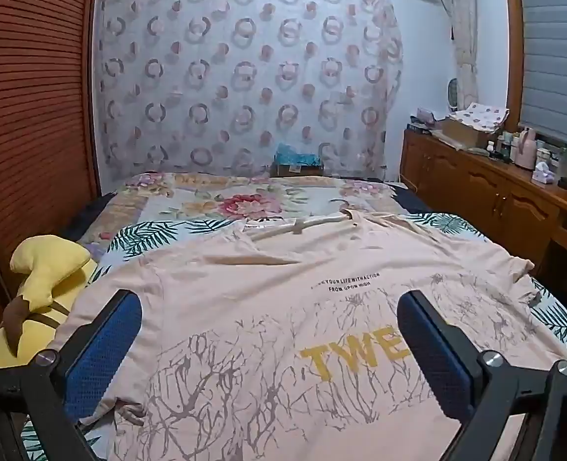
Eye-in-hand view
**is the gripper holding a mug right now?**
No, there's no mug between the gripper's fingers.

**How much distance separates the camera from the point at (276,190)?**
1.37 m

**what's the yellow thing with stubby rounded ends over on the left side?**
It looks like a yellow plush toy or cushion.

**What's the range from the camera to the point at (326,18)?**
1.69 m

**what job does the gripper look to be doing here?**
It seems to be handling a garment spread out on a bed, probably to flatten or fold it.

**Is the distance from the camera to the peach t-shirt at (300,322) smaller than the distance from the camera to the point at (422,153)? True or false?**
true

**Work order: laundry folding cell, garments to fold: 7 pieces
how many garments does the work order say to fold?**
7 pieces

